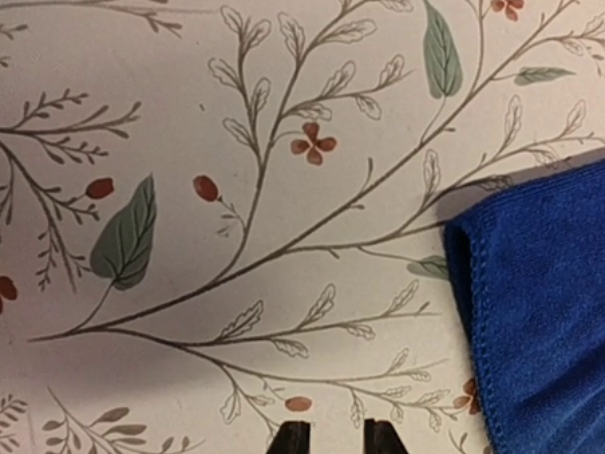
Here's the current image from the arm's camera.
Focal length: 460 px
(1) If you stretched a string from the point at (355,352) straight to the point at (320,385), how long would it be?
Solution: They're about 1.5 centimeters apart.
(2) Compare the depth of the point at (573,453) and the point at (244,292). Which is farther?
Solution: The point at (573,453), I'd say.
(3) How far does the camera sit from the point at (6,78)?
Solution: 11.3 centimeters.
(4) Checking: how far is the point at (355,352) from my camera right now?
Solution: Looks like 13.8 centimeters.
(5) What is the depth value of the point at (439,14)?
Solution: The point at (439,14) sits about 13.1 centimeters away.
